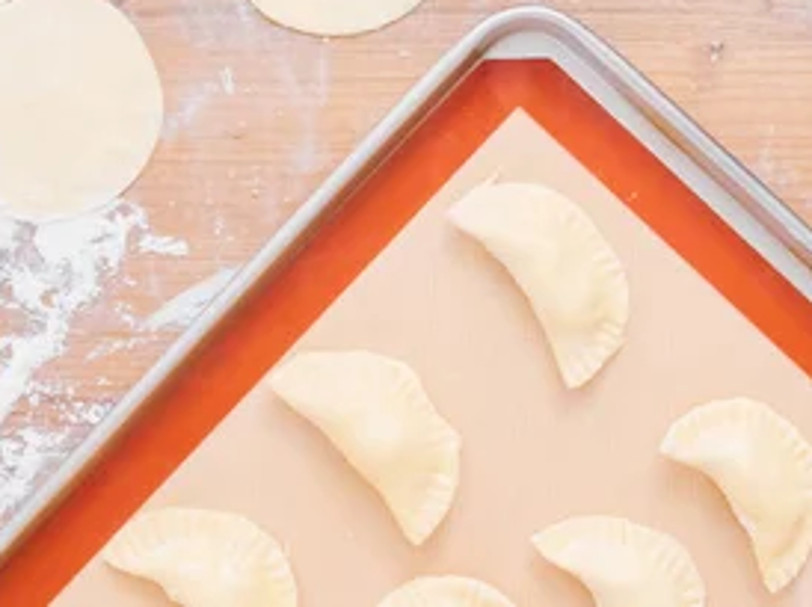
required jaw opening for the folded dough empanada near x=380, y=430 = 4.7 cm.
the raw empanada near x=552, y=270 aperture needed = 4.4 cm.
the raw empanada near x=552, y=270 actual length = 9.5 cm.
the folded dough empanada near x=380, y=430 range from camera = 98.8 cm.
